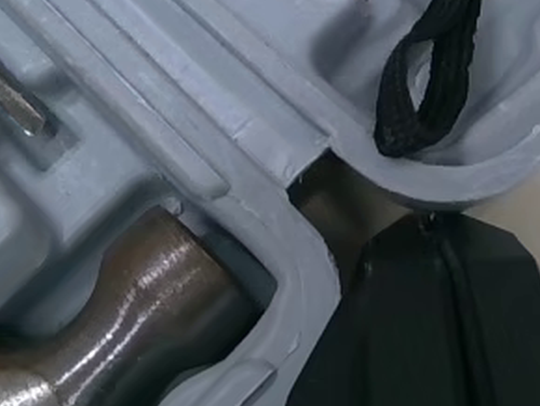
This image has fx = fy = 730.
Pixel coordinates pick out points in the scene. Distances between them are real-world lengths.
1. Find the distance between the spot at pixel (311, 349) and the spot at pixel (434, 66).
roughly 41 millimetres
2. Looking from the camera, how much further away is the spot at pixel (13, 317) than the spot at pixel (311, 349)?
roughly 22 millimetres
3. What's the depth to the spot at pixel (187, 388)?
roughly 87 millimetres
4. Is the spot at pixel (175, 347) less than 200 millimetres out from the lens? (yes/no)
yes
5. Looking at this photo, what's the depth of the spot at pixel (349, 82)?
roughly 99 millimetres
